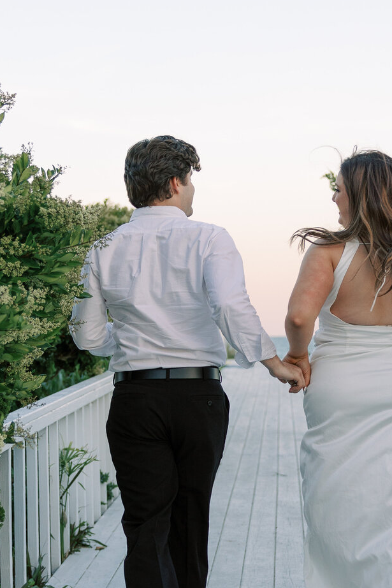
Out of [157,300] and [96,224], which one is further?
[157,300]

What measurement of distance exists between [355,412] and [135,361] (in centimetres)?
66

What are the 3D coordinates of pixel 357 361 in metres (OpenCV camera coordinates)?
(0.47, 0.20, 2.45)

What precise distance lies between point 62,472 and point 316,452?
1.84m

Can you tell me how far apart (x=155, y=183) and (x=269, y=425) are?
5.66 metres

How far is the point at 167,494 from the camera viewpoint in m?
2.57

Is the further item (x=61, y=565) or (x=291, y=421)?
(x=291, y=421)

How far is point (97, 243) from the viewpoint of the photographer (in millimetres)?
2384

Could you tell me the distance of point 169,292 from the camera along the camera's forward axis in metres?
2.55

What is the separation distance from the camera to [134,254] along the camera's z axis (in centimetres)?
257

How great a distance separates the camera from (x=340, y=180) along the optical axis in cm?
254

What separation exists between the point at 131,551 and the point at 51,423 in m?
1.31

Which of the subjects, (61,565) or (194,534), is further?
(61,565)

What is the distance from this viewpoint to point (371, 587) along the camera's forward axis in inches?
95.0

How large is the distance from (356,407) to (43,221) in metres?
1.07

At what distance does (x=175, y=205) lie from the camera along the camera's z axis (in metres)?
2.68

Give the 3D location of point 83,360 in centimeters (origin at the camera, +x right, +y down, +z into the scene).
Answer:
(-78, 45, 593)

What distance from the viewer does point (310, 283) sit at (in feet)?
7.95

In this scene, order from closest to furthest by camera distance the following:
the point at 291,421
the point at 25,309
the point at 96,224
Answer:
the point at 25,309
the point at 96,224
the point at 291,421

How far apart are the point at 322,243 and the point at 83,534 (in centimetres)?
244

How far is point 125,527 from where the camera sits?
2.60 metres

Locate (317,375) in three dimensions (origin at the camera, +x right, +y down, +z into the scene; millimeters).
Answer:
(364, 243, 2516)

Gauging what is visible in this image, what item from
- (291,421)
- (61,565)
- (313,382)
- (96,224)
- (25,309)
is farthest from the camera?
(291,421)
